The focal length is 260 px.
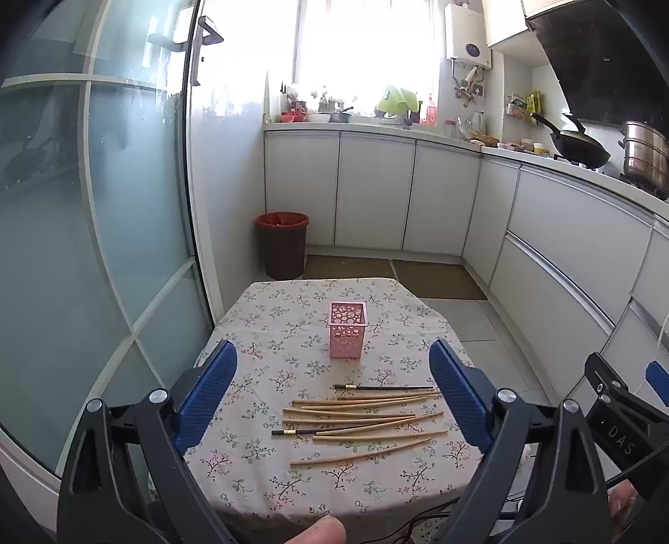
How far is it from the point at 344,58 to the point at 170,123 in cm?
177.7

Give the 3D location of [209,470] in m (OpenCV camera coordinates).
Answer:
(-0.197, 0.309, 0.282)

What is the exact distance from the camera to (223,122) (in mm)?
738

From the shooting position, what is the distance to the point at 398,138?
118.2 centimetres

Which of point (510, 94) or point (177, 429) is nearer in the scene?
point (177, 429)

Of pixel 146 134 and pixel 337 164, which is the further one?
pixel 337 164

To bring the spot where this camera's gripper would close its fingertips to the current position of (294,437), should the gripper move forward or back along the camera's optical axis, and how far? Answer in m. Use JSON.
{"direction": "forward", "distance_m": 0.236}

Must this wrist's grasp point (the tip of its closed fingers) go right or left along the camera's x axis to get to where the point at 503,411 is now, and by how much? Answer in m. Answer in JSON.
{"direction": "right", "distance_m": 0.055}

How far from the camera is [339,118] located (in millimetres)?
1439

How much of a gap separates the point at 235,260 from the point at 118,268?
77.1 centimetres

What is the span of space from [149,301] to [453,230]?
1.50 metres

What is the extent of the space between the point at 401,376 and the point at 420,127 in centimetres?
176.2

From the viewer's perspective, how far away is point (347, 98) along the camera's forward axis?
1.59m

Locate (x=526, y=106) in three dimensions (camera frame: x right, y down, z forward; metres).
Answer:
(1.255, -1.100, 1.056)

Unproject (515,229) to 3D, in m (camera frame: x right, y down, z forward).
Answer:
(0.803, -0.196, 0.932)

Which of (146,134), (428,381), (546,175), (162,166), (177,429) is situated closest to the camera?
(177,429)

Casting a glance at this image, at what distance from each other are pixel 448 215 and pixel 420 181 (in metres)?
0.26

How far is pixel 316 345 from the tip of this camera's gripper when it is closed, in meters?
0.46

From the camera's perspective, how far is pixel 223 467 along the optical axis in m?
0.29

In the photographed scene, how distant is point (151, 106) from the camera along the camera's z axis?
0.28 metres

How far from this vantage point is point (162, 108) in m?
0.31

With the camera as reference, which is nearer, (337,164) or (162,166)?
(162,166)

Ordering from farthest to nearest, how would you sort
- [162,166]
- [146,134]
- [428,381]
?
[428,381] > [162,166] > [146,134]

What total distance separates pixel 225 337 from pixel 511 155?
1.30m

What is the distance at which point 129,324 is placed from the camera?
0.29 m

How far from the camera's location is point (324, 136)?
119.4 cm

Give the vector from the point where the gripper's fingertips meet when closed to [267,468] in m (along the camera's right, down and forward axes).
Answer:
(-0.104, 0.268, 0.177)
